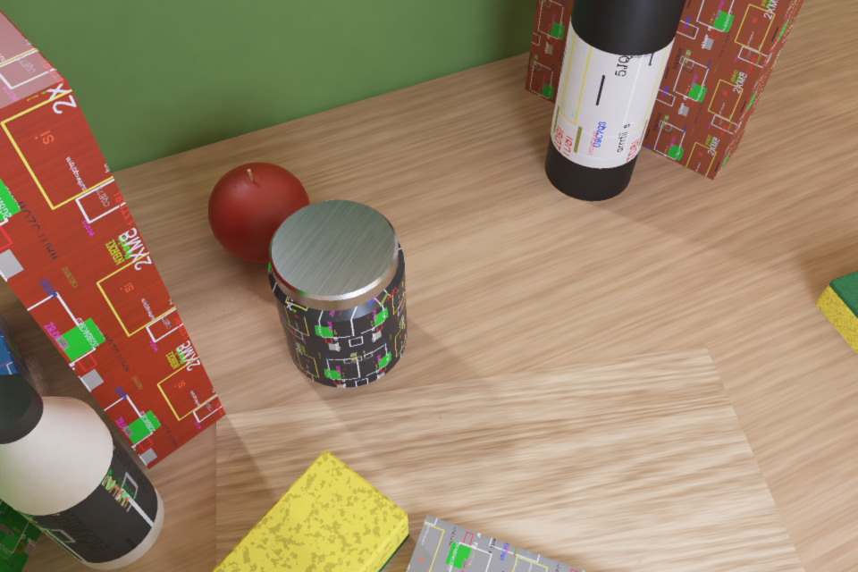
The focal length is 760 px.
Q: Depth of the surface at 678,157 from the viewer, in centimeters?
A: 67.2 centimeters
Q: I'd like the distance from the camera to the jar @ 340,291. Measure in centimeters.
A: 45.8 centimeters
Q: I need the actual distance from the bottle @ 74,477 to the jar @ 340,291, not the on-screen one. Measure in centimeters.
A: 17.3 centimeters
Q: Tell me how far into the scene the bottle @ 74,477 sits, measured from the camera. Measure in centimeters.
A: 38.2 centimeters
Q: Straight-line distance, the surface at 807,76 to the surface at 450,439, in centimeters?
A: 52.7 centimeters
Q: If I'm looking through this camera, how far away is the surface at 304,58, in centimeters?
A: 66.7 centimeters
